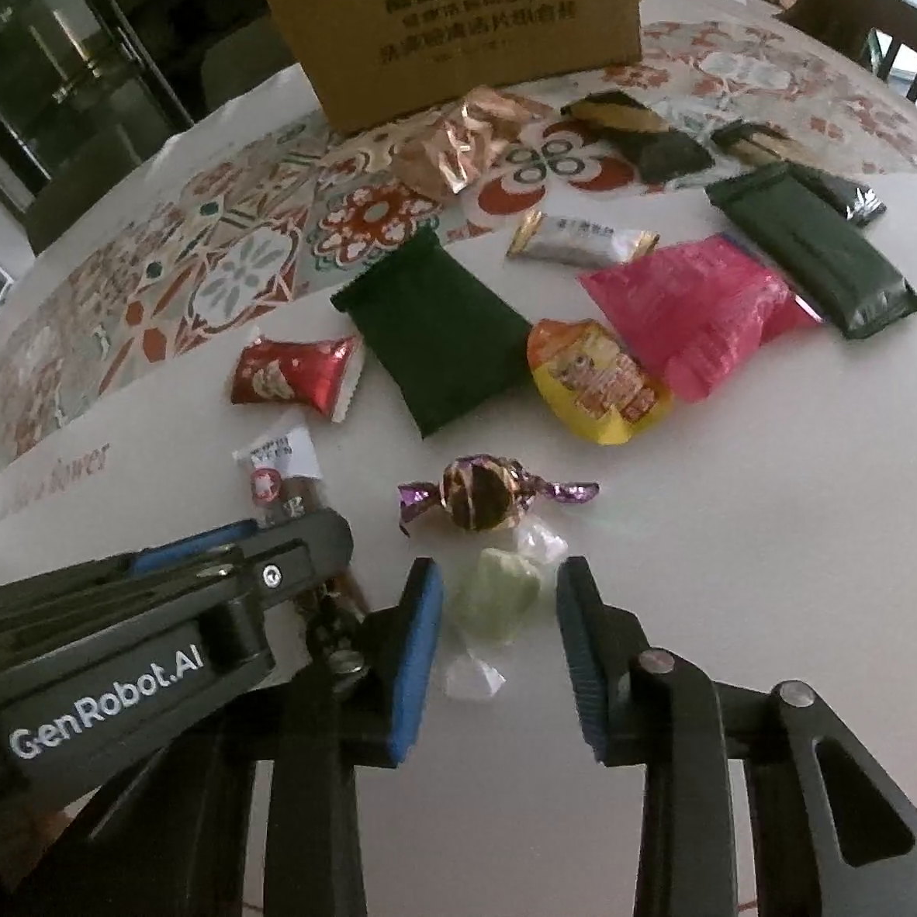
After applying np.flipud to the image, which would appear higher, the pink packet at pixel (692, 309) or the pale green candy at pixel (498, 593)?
The pale green candy
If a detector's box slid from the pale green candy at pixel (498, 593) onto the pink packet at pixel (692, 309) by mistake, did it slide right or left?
Right
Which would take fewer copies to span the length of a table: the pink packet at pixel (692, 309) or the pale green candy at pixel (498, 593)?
The pink packet
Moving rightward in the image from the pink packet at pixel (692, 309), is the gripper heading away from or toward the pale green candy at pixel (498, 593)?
Away from
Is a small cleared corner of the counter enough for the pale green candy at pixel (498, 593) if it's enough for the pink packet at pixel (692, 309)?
Yes
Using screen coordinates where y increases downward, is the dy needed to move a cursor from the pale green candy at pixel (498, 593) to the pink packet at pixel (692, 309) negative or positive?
Negative
